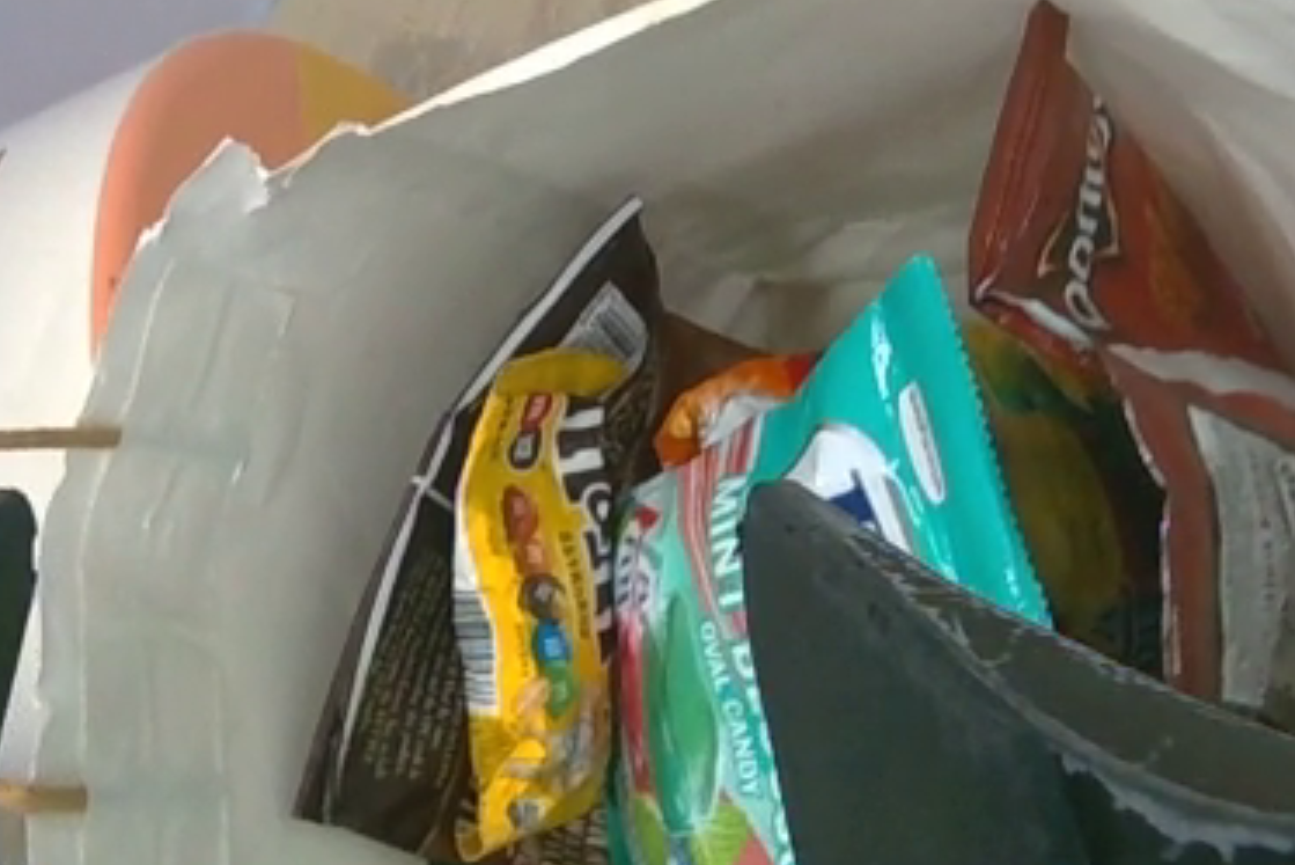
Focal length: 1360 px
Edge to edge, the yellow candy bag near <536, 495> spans 1.5 inches.
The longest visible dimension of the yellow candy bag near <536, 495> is 4.6 inches.
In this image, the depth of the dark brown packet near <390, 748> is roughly 12.2 inches.
